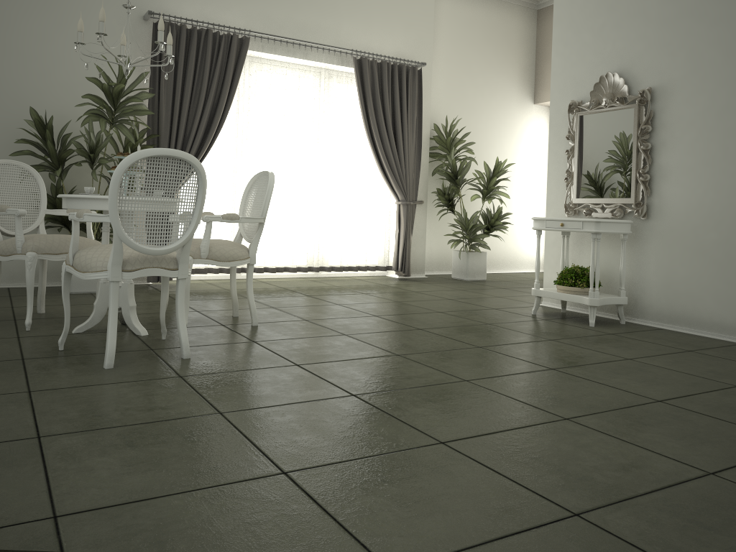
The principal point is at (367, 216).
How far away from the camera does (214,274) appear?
6.97 m

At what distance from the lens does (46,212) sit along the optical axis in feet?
14.7

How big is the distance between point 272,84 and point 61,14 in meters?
2.12

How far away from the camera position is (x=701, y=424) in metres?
2.49

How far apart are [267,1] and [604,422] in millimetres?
5835

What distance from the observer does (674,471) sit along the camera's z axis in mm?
2003

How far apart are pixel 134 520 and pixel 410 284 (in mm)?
5744

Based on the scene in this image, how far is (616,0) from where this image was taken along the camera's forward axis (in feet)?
17.2

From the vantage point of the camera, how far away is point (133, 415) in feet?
7.74

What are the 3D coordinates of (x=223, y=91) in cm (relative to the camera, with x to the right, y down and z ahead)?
(-147, -126, 644)

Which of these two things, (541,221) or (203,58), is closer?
(541,221)

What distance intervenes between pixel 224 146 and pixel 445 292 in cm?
276

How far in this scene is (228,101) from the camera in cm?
651

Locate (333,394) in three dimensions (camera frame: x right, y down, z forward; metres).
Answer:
(-0.15, 0.77, 2.71)

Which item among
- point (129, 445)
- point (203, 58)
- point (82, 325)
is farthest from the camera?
point (203, 58)

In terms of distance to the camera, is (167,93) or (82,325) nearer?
(82,325)

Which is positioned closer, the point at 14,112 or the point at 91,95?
the point at 91,95

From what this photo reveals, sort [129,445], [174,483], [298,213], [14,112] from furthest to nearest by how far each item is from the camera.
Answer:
1. [298,213]
2. [14,112]
3. [129,445]
4. [174,483]

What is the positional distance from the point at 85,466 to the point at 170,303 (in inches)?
130

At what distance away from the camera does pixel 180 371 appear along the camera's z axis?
3014 mm

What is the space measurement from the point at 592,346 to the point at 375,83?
4.35 metres

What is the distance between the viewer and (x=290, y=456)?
2018 mm

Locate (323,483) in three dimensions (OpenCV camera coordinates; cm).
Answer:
(-13, 77, 182)
